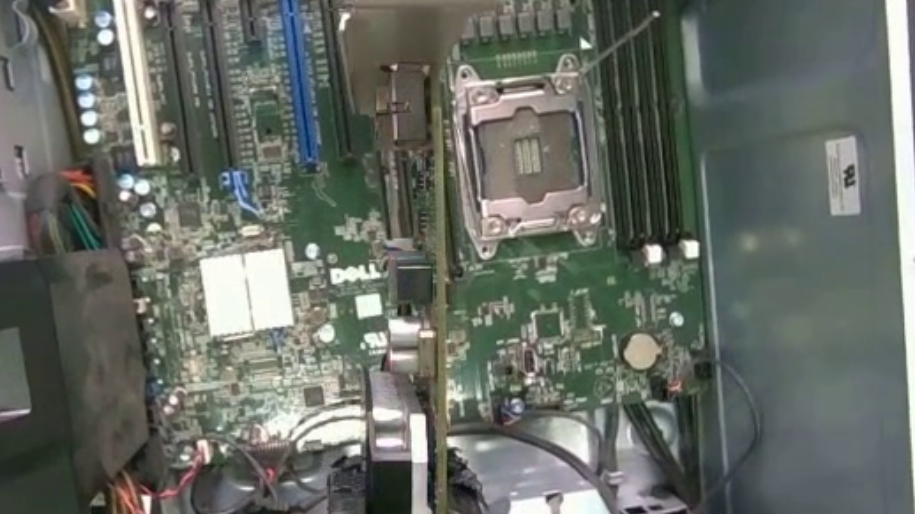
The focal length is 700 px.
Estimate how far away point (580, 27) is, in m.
0.37
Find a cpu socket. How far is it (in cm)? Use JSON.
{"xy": [529, 177], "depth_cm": 37.1}
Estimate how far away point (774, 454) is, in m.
0.34
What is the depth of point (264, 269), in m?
0.36
